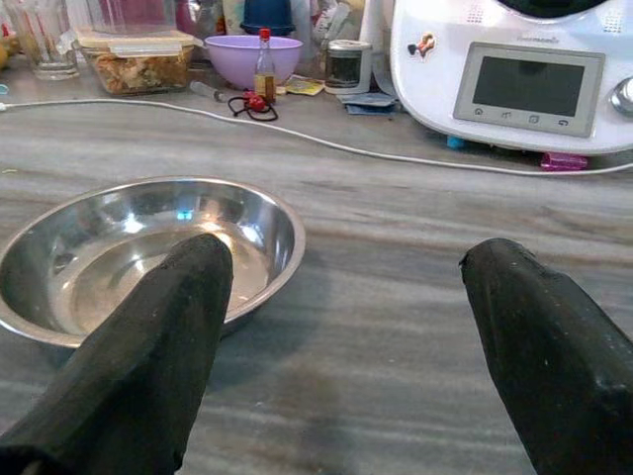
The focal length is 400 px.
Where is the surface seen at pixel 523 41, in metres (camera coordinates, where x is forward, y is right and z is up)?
(0.383, 0.200, 0.183)

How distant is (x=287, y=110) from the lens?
19.40 inches

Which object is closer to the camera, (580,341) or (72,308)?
(580,341)

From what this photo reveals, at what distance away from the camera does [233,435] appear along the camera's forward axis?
0.139m

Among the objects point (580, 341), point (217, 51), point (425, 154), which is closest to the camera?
point (580, 341)

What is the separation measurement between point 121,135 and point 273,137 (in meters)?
0.149

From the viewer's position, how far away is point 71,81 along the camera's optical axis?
570mm

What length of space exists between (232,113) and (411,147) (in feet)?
0.701

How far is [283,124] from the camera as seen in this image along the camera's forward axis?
17.59 inches

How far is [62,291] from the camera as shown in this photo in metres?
0.198

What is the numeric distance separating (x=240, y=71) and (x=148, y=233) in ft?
1.203

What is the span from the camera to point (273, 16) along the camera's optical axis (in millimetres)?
633

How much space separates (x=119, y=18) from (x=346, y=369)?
594mm

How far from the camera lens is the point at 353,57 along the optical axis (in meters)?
0.563

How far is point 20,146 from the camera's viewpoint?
1.163 ft

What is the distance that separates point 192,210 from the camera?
0.243m

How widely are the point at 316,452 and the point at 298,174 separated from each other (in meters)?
0.233

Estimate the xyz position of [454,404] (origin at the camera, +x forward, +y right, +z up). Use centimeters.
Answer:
(15.4, 5.3, -6.6)

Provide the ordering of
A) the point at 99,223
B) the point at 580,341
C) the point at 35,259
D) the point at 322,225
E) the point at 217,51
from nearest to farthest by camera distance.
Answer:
the point at 580,341 → the point at 35,259 → the point at 99,223 → the point at 322,225 → the point at 217,51

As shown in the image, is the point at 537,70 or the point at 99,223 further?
the point at 537,70

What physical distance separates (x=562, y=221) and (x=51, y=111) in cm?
51.8

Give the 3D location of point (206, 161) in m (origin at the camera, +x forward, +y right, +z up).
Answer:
(0.346, -0.094, 0.060)

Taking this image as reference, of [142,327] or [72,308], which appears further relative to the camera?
[72,308]
